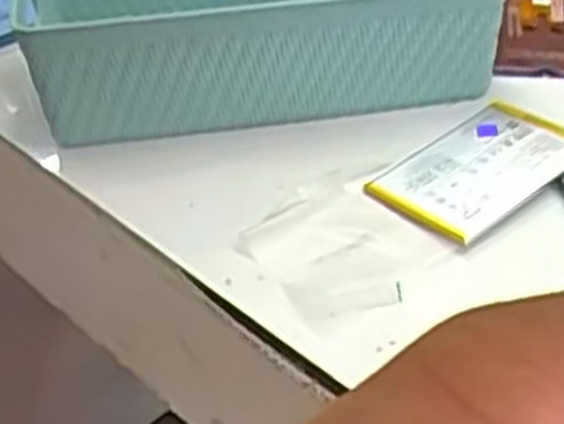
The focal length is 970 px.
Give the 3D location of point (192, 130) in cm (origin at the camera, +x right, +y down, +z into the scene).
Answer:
(-4.6, -4.2, 50.3)

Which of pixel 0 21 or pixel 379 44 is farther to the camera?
pixel 0 21

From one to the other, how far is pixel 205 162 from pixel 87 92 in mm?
69

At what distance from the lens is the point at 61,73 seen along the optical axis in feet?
1.54

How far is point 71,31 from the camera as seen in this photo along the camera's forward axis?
17.70 inches

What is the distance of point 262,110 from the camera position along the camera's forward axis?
1.633 feet

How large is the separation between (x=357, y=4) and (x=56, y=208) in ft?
0.59

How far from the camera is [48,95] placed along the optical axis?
0.48 meters

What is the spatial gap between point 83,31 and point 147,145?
0.242ft

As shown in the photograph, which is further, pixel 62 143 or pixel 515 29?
pixel 515 29

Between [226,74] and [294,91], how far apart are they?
37mm

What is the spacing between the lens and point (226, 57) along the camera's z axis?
0.48 m

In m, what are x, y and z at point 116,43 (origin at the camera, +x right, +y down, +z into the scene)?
(-0.078, -0.079, 0.460)

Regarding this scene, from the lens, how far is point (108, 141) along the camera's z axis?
1.631ft

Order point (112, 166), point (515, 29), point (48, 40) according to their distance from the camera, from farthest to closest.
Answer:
point (515, 29)
point (112, 166)
point (48, 40)

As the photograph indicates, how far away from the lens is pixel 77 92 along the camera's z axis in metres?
0.48

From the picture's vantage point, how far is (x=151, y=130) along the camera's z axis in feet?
1.65

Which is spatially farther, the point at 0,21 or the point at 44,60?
the point at 0,21

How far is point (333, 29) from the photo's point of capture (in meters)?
0.47

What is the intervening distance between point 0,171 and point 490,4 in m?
0.26

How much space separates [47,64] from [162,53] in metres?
0.05

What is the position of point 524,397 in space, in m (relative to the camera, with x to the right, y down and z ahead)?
(0.022, 0.017, 0.088)

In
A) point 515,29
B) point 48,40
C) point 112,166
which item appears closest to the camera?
point 48,40
